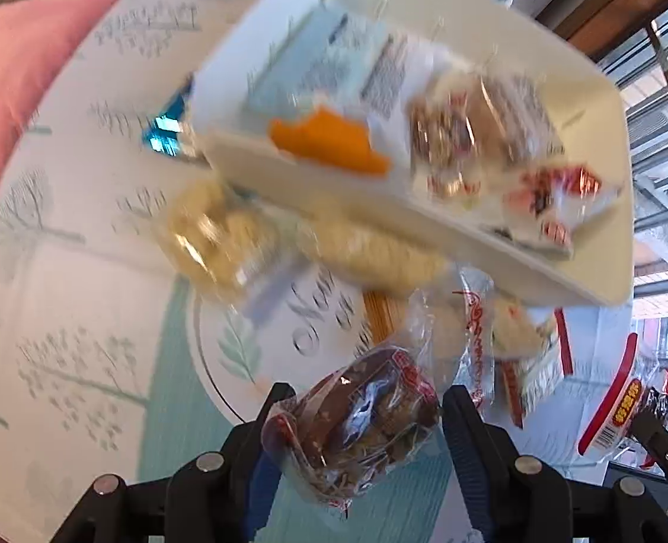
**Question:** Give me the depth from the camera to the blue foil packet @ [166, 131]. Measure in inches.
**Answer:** ~9.6 inches

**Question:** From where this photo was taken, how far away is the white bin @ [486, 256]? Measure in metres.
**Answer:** ~0.203 metres

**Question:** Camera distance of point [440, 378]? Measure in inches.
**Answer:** ~4.3 inches

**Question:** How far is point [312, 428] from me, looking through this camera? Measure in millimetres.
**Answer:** ~96 millimetres

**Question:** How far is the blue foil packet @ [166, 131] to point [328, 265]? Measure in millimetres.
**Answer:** ~166 millimetres

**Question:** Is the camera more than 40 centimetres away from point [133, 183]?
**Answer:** nope

